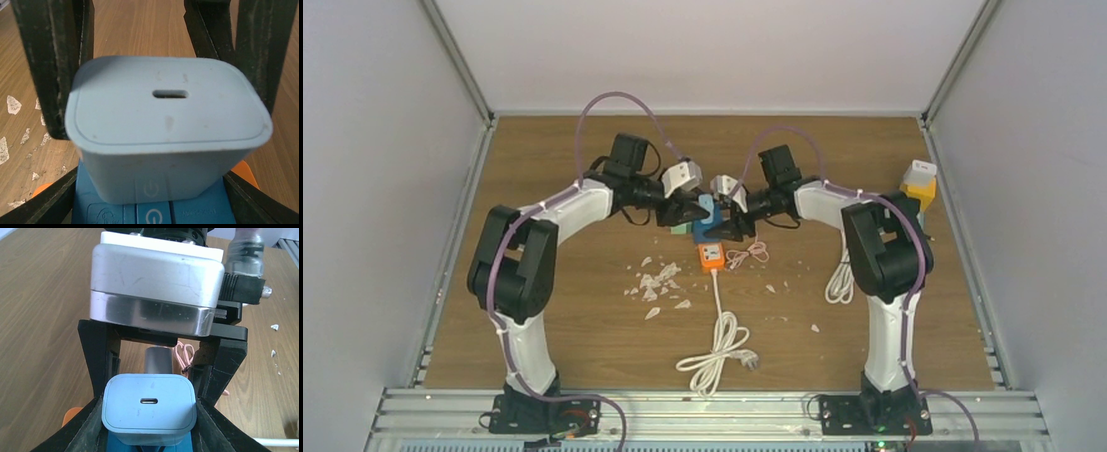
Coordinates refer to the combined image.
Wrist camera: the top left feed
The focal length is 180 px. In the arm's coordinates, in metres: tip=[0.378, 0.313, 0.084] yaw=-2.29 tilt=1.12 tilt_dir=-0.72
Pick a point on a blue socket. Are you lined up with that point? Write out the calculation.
Blue socket: pixel (154, 212)
Where the gripper would land if it went straight down: (151, 175)
Gap right in the image: about 0.001 m
Gap up in the image: about -0.021 m
Image right, in the arm's axes = (cos(yaw), sin(yaw)) = (cos(-2.29), sin(-2.29)) = (-0.659, -0.752)
Image up, in the arm's axes = (-sin(yaw), cos(yaw)) = (0.752, -0.659)
Move = gap right * image right + gap up * image up = 0.001 * (-0.659, -0.752) + (-0.021) * (0.752, -0.659) = (-0.016, 0.013) m
Goal = tip + move = (0.378, 0.313) + (-0.016, 0.013) = (0.362, 0.326) m
Length of the move = sqrt((-0.016)^2 + 0.013^2) = 0.021 m
Lined up (within 0.02 m)? 0.021 >= 0.02, so no
